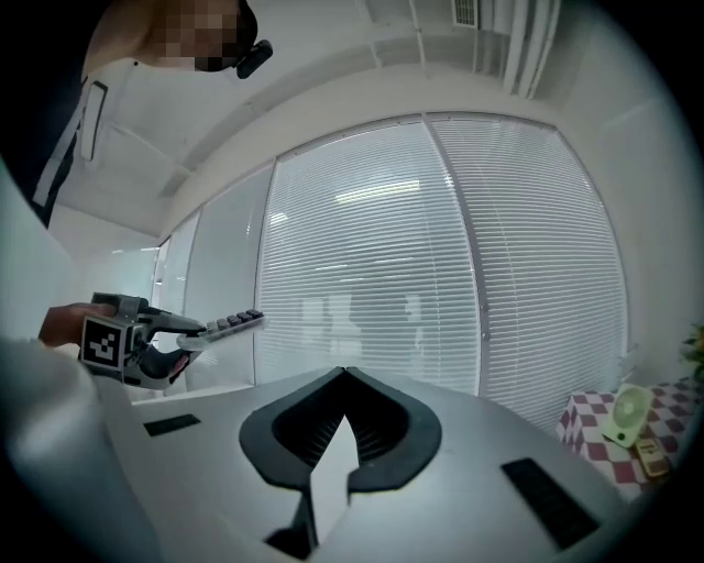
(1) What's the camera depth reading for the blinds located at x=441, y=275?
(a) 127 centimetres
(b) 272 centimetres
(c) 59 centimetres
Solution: (c)
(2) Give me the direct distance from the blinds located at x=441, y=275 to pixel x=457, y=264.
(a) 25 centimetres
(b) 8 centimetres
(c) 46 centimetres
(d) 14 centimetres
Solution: (b)
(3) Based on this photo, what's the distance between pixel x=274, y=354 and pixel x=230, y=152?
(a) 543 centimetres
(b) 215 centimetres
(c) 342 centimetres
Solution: (b)
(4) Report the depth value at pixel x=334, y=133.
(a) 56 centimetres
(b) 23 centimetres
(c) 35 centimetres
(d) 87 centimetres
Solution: (d)
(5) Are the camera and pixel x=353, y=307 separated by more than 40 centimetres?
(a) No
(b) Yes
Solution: (b)
